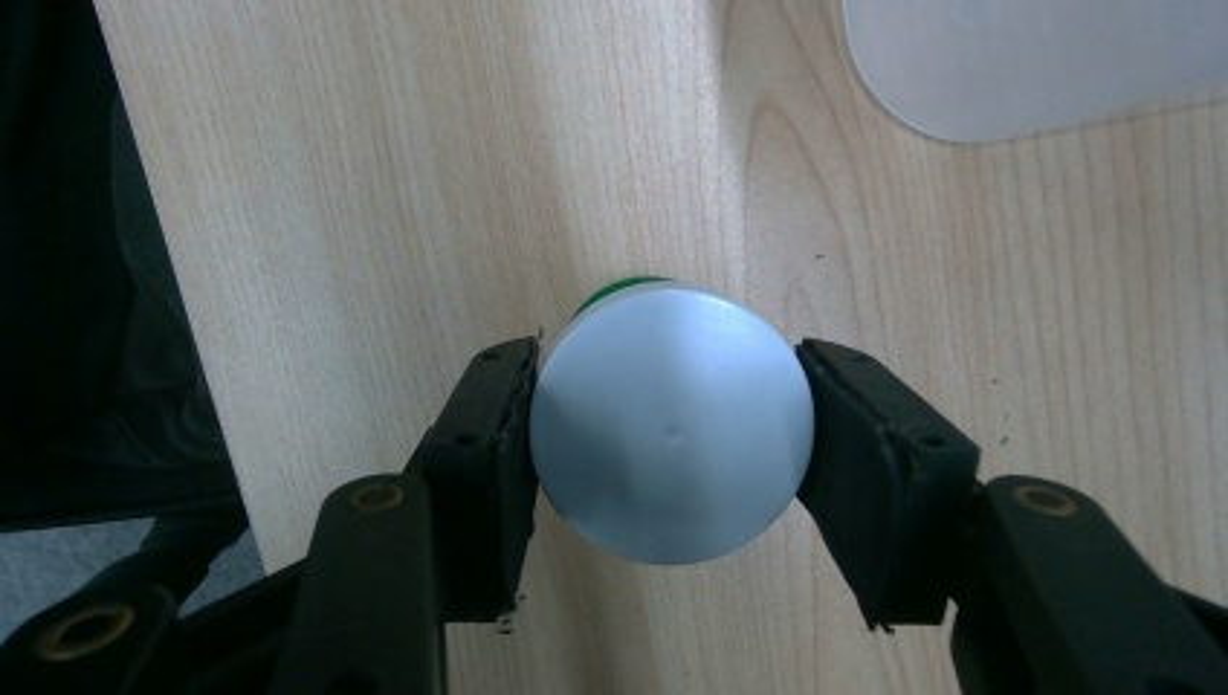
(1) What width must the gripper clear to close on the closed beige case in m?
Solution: Closed beige case not found
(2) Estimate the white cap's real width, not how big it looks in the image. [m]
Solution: 0.039
